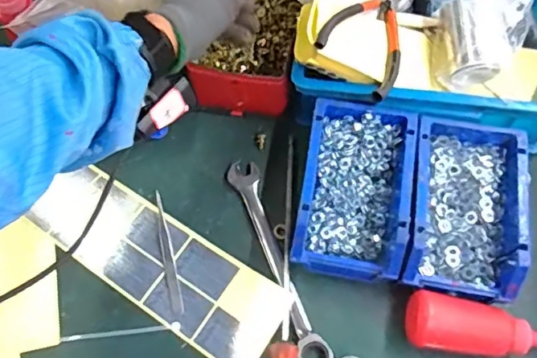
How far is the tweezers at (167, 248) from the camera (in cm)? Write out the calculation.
Edge pixels: (154, 191), (179, 318)
Physical span across the view: about 13.0 cm
Span in pixels = sqrt((179 - 154)^2 + (318 - 191)^2) = 129 px
Focal length: about 540 px
Depth = focal length * physical span / span in pixels = 540 * 13.0 / 129 = 54.4 cm
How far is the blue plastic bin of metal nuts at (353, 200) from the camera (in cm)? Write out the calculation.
Edge pixels: (372, 108), (344, 278)
Physical span across the view: about 17.1 cm
Span in pixels = sqrt((372 - 344)^2 + (278 - 108)^2) = 172 px
Depth = focal length * physical span / span in pixels = 540 * 17.1 / 172 = 53.7 cm
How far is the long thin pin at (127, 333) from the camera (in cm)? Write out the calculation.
Edge pixels: (60, 340), (180, 326)
Physical span across the view: about 11.6 cm
Span in pixels = sqrt((180 - 60)^2 + (340 - 326)^2) = 121 px
Depth = focal length * physical span / span in pixels = 540 * 11.6 / 121 = 51.8 cm
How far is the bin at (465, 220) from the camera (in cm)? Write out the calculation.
Edge pixels: (465, 121), (465, 297)
Physical span across the view: about 16.9 cm
Span in pixels = 297 - 121 = 176 px
Depth = focal length * physical span / span in pixels = 540 * 16.9 / 176 = 51.9 cm
